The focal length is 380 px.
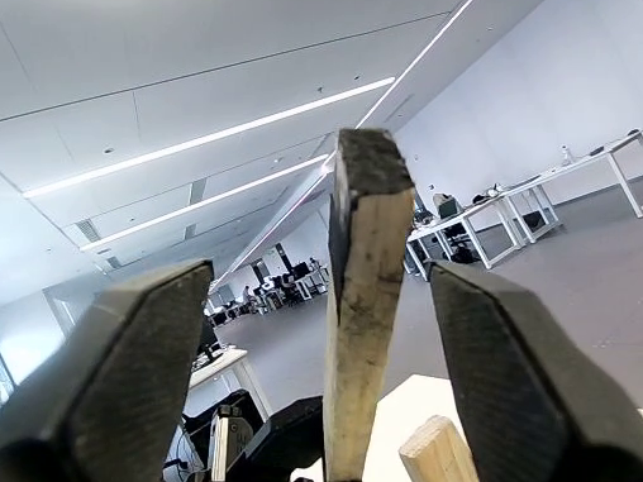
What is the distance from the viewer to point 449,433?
0.21 meters

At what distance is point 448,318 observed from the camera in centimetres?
8.4

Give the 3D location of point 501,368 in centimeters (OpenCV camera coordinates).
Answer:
(3.0, 2.1, 6.4)

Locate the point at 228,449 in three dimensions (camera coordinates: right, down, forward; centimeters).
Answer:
(-4.4, 10.0, 18.3)

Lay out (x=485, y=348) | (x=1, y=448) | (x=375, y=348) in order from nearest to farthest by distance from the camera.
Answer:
(x=1, y=448) < (x=485, y=348) < (x=375, y=348)

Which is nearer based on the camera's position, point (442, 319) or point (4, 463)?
point (4, 463)

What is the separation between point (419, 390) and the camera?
2.549ft

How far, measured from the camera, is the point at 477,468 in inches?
2.89

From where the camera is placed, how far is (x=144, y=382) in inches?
2.76

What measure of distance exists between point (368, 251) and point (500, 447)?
0.133 feet

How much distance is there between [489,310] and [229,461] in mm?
163

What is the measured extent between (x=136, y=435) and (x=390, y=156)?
2.88 inches

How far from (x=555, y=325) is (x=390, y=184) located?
3.8 centimetres

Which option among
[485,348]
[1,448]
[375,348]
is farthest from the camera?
[375,348]

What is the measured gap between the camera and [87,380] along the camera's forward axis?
5.8cm

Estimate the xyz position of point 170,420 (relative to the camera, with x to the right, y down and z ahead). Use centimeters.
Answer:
(-3.1, 3.6, 7.8)

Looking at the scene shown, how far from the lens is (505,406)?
6.2cm

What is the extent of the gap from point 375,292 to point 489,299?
2.3cm

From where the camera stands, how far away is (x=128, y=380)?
66 millimetres

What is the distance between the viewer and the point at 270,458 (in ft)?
0.60

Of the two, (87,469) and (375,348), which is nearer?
(87,469)
